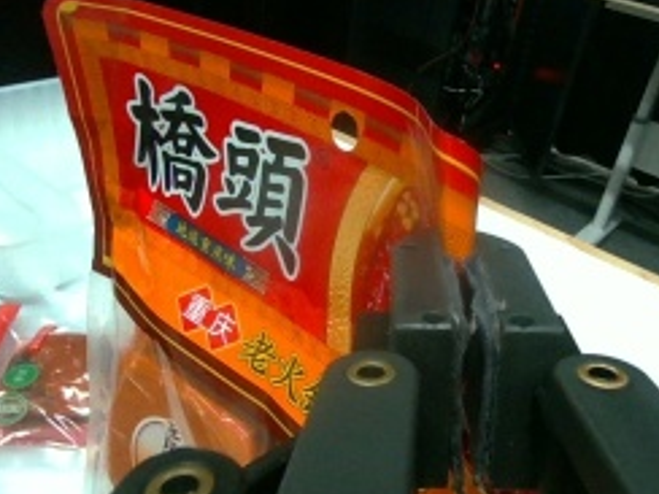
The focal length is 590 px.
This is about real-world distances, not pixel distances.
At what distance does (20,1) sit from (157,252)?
114.5 cm

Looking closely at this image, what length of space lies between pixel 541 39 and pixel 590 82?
24.3cm

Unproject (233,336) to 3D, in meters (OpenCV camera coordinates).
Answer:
(-0.023, 0.022, 0.147)

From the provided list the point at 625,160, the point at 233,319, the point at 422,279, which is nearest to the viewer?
the point at 422,279

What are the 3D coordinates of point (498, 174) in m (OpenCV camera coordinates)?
(0.624, -0.269, 2.115)

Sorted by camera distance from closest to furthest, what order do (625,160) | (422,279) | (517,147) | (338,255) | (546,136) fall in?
1. (422,279)
2. (338,255)
3. (625,160)
4. (546,136)
5. (517,147)

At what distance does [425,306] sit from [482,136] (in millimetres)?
2239

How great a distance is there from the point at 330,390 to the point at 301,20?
70.68 inches

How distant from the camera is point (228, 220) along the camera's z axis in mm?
139

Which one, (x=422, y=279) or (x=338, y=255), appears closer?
(x=422, y=279)

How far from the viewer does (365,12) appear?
1.68 meters

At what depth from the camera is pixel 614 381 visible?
0.215ft

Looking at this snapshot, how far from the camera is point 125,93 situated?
0.480ft

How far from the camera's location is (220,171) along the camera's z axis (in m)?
0.14

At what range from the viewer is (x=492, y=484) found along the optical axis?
0.08 m

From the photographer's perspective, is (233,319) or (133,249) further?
(133,249)

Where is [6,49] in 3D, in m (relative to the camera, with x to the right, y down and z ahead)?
(-0.567, -0.349, 1.108)

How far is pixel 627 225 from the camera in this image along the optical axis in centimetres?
188.9

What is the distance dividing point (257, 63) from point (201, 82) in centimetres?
1.8

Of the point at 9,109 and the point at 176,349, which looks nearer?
the point at 176,349

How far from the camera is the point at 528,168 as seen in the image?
2.09 meters

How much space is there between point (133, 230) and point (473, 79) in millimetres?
2035

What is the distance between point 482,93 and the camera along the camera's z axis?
81.21 inches
